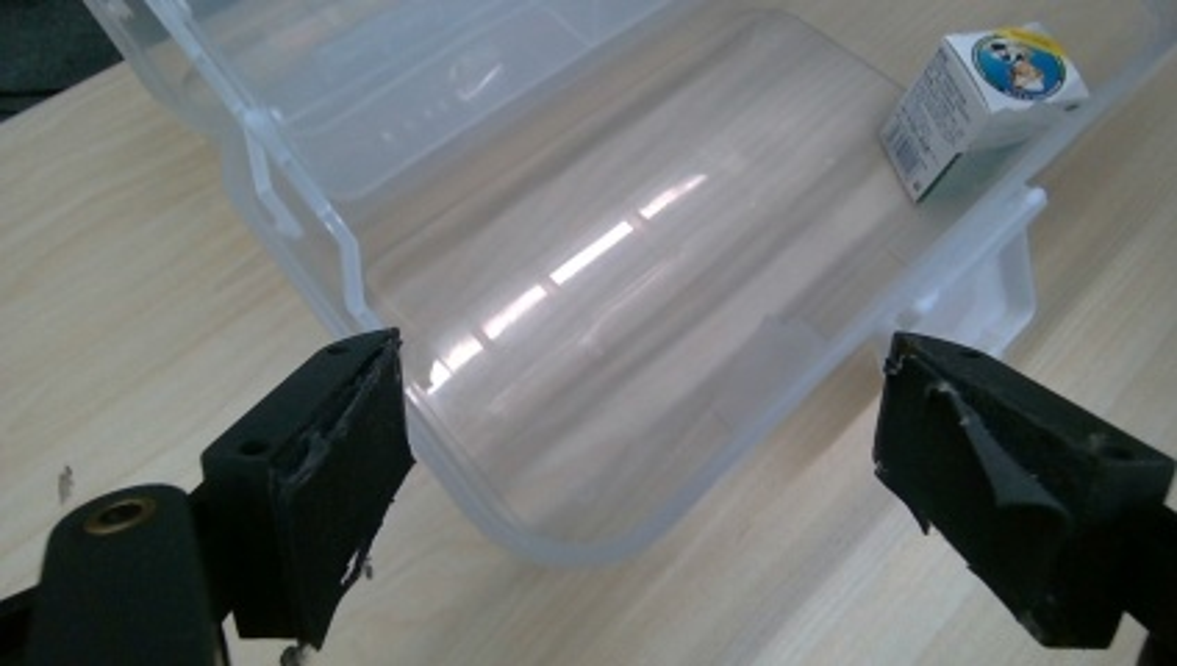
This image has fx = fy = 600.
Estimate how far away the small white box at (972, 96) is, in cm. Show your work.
Physical size: about 5.2 cm
Edges: (943, 41), (1000, 146)
Size in the image = sqrt((1000 - 943)^2 + (146 - 41)^2) = 119 px
Depth = focal length * physical size / size in the image = 600 * 5.2 / 119 = 26.2 cm
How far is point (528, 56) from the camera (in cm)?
35.1
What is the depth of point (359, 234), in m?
0.300
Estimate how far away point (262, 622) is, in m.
0.067
